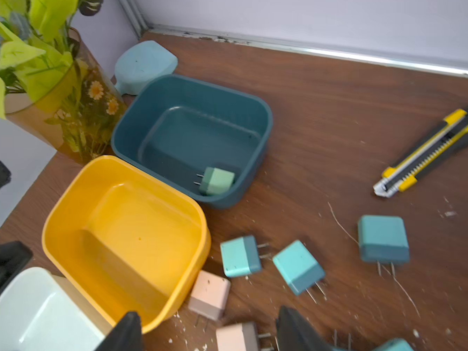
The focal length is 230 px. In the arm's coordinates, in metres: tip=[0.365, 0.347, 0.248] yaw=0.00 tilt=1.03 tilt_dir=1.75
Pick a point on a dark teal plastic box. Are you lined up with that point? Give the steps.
Dark teal plastic box: at (192, 124)
Spot straight below the gripper: (255, 335)
Error right in the image ≈ -0.080 m
Error up in the image ≈ 0.321 m
Image right, in the arm's axes = (cos(yaw), sin(yaw)) = (cos(0.00), sin(0.00)) = (1.000, 0.000)
Image up, in the arm's axes = (-sin(yaw), cos(yaw)) = (0.000, 1.000)
Move = error right * image right + error up * image up = -0.080 * (1.000, 0.000) + 0.321 * (0.000, 1.000) = (-0.080, 0.321) m
Goal = tip + move = (0.365, 0.347) + (-0.080, 0.321) = (0.285, 0.668) m
Distance to move = sqrt((-0.080)^2 + 0.321^2) = 0.331 m
Lined up (within 0.02 m)? 0.331 >= 0.02, so no
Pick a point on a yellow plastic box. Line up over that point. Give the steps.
Yellow plastic box: at (127, 235)
Spot straight below the gripper: (255, 335)
Error right in the image ≈ -0.199 m
Error up in the image ≈ 0.136 m
Image right, in the arm's axes = (cos(yaw), sin(yaw)) = (cos(0.00), sin(0.00)) = (1.000, 0.000)
Image up, in the arm's axes = (-sin(yaw), cos(yaw)) = (0.000, 1.000)
Move = error right * image right + error up * image up = -0.199 * (1.000, 0.000) + 0.136 * (0.000, 1.000) = (-0.199, 0.136) m
Goal = tip + move = (0.365, 0.347) + (-0.199, 0.136) = (0.166, 0.483) m
Distance to move = sqrt((-0.199)^2 + 0.136^2) = 0.241 m
Lined up to begin with (within 0.02 m)? 0.241 >= 0.02, so no
